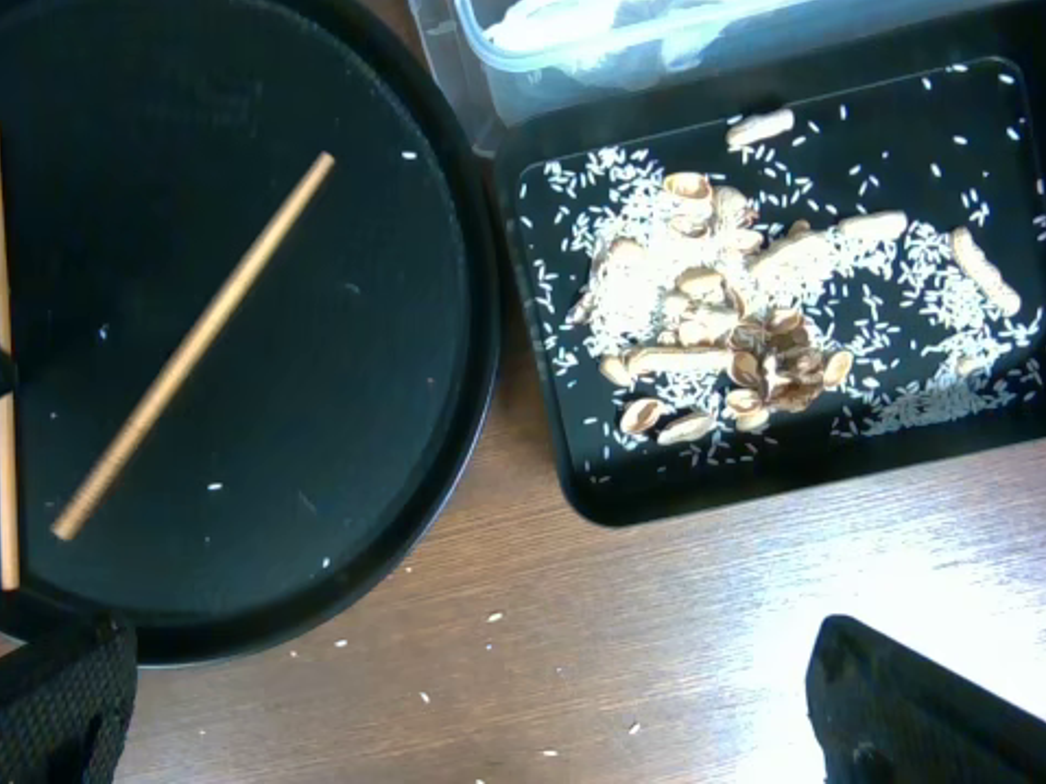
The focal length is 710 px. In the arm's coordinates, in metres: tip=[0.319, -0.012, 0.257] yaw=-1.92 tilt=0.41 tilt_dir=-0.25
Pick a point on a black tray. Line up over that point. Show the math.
Black tray: pixel (1033, 42)
Where the gripper would land: (493, 449)
Error right in the picture: about 0.250 m
Error up in the picture: about 0.195 m
Picture right, in the arm's axes = (cos(yaw), sin(yaw)) = (cos(-1.92), sin(-1.92)) = (-0.342, -0.940)
Picture up, in the arm's axes = (-sin(yaw), cos(yaw)) = (0.940, -0.342)
Move = error right * picture right + error up * picture up = 0.250 * (-0.342, -0.940) + 0.195 * (0.940, -0.342) = (0.098, -0.302) m
Goal = tip + move = (0.319, -0.012) + (0.098, -0.302) = (0.417, -0.314) m
Length of the move = sqrt(0.098^2 + (-0.302)^2) = 0.318 m
Lined up before moving (within 0.02 m)? 0.318 >= 0.02, so no
